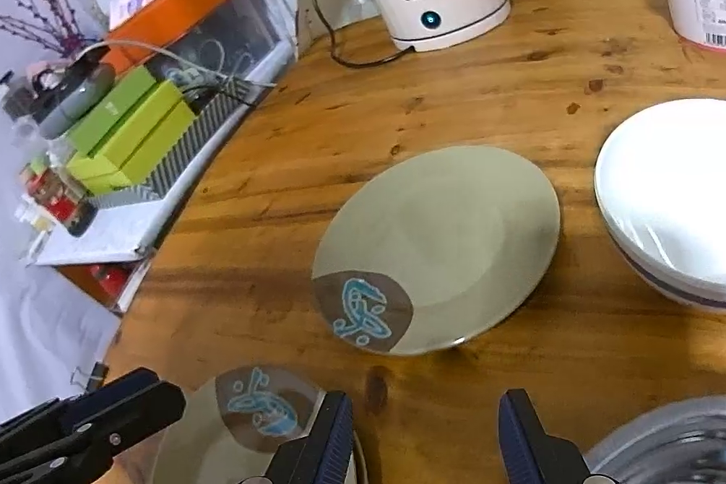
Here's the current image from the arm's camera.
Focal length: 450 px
A puck slides from the metal bowl at (693, 453) horizontally toward the right border of the image. Will it go over the image's central vertical line?
1. yes
2. no
Answer:
2
Sorting detections by x descending, would the metal bowl at (693, 453) come after or before an object sitting exactly at the image centre?
1. after
2. before
Answer:
2
If a hook dragged the white bowl at (717, 201) horizontally until it lined up with the picture's centre, would it move left or right?
1. left
2. right
Answer:
1
